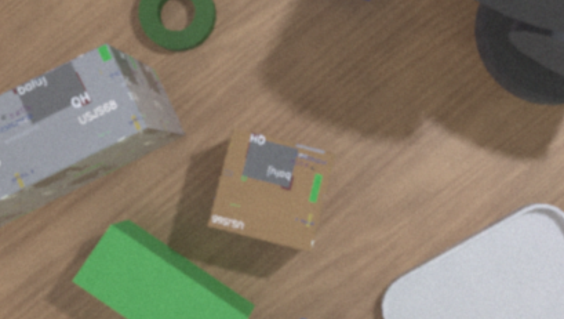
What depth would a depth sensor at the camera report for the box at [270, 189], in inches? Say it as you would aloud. Twenty-six inches
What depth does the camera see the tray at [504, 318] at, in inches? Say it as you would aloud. Twenty-nine inches
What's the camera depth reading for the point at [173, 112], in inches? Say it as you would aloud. Twenty-nine inches
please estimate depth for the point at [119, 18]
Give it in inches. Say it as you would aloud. Twenty-nine inches
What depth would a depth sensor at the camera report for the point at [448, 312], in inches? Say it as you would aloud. Twenty-nine inches
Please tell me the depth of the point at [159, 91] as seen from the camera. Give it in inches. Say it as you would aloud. Twenty-eight inches
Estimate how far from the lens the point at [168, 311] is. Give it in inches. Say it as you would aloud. Twenty-seven inches
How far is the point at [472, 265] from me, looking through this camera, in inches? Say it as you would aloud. Twenty-nine inches
